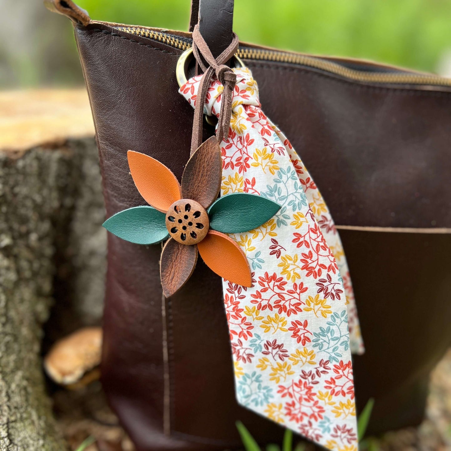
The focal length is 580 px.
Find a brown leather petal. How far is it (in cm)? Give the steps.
Pixel: (203, 174)
Opposite edges: (197, 201), (212, 136)
Size in pixels = sqrt((212 - 197)**2 + (201 - 136)**2) = 67 px
Real size ~ 4.1 cm
Distance from the camera = focal length * real size / size in pixels = 580 * 4.1 / 67 = 35.5 cm
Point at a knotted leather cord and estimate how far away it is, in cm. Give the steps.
Pixel: (205, 84)
Opposite edges: (191, 154), (198, 24)
Size in pixels = sqrt((198 - 191)**2 + (154 - 24)**2) = 130 px
Real size ~ 8.1 cm
Distance from the camera = focal length * real size / size in pixels = 580 * 8.1 / 130 = 36.1 cm
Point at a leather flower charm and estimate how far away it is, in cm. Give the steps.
Pixel: (191, 217)
Opposite edges: (130, 171), (248, 263)
Size in pixels = sqrt((248 - 130)**2 + (263 - 171)**2) = 150 px
Real size ~ 9.4 cm
Distance from the camera = focal length * real size / size in pixels = 580 * 9.4 / 150 = 36.3 cm
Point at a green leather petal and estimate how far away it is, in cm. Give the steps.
Pixel: (241, 212)
Opposite edges: (209, 217), (279, 206)
Size in pixels = sqrt((279 - 209)**2 + (217 - 206)**2) = 71 px
Real size ~ 4.4 cm
Distance from the camera = focal length * real size / size in pixels = 580 * 4.4 / 71 = 35.9 cm
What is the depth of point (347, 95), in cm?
44.8
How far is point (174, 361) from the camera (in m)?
0.451
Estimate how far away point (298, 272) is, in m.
0.374
